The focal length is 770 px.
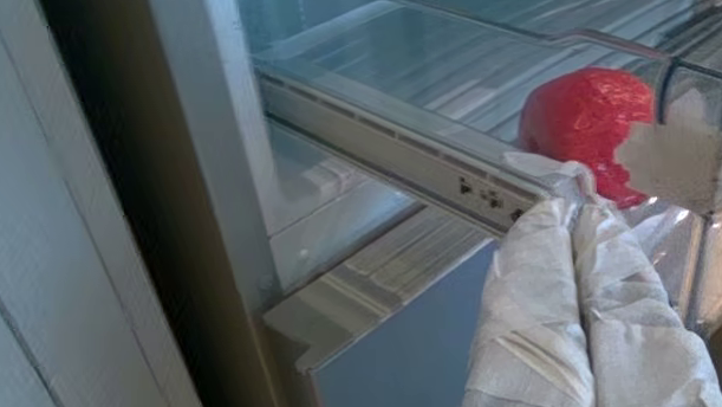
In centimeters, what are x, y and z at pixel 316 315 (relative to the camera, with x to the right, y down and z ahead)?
(-2.4, 6.5, 45.7)

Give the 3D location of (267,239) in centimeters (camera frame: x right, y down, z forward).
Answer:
(-5.1, 2.1, 45.8)

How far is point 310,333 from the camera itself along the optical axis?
0.45 metres

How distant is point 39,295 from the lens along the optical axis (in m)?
0.39

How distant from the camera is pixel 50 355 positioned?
1.323ft

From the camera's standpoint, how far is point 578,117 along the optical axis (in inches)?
13.79

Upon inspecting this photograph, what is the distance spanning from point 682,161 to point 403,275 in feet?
0.76

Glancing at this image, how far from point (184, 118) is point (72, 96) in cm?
4.8

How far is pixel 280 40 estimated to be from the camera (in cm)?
44.8

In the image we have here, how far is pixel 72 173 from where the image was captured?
0.38 metres

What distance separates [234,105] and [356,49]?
0.321ft

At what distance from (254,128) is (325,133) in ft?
0.19

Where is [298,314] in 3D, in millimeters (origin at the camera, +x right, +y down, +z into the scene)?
(-34, 64, 458)

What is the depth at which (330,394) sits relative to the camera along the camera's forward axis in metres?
0.44

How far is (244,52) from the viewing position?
402 mm

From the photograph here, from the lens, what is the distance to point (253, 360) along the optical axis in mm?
476
